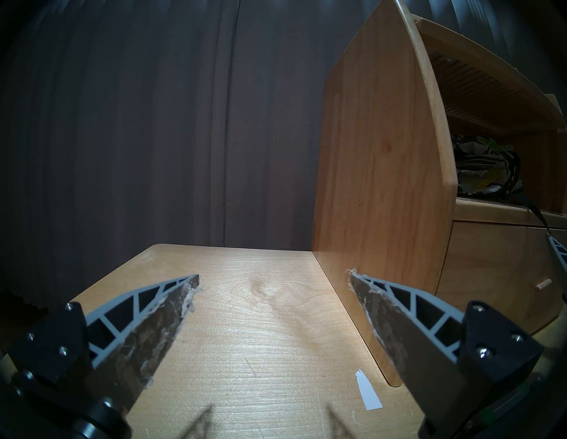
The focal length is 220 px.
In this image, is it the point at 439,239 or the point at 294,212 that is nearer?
the point at 439,239

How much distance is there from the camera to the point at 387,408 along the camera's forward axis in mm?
147

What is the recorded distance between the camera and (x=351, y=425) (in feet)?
0.444

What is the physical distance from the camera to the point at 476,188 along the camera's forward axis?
259 millimetres

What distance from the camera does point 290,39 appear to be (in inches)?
34.93

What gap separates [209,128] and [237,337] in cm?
89.7

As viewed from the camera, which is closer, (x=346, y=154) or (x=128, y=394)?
(x=128, y=394)

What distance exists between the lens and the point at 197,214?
957 millimetres

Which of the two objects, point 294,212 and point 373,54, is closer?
point 373,54

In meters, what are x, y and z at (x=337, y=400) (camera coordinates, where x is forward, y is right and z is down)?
(0.159, 0.048, 0.153)

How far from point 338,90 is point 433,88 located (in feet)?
0.810

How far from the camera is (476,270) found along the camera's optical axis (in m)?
0.151

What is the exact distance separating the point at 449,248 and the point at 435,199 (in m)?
0.038

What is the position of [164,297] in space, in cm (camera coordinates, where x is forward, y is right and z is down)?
(8.4, -4.8, 3.2)

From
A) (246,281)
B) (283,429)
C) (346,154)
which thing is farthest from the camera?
(246,281)

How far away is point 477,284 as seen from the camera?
0.154 metres

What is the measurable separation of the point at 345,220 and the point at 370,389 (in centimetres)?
21.3

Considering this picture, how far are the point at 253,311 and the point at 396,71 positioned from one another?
0.319 metres

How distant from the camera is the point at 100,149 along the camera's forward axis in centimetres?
86.6

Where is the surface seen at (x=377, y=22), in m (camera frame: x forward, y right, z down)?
(0.204, 0.112, -0.227)

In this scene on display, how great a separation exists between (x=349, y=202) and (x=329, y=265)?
136mm

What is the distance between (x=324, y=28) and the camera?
894 millimetres

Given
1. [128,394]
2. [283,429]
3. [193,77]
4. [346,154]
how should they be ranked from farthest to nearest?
[193,77]
[346,154]
[283,429]
[128,394]
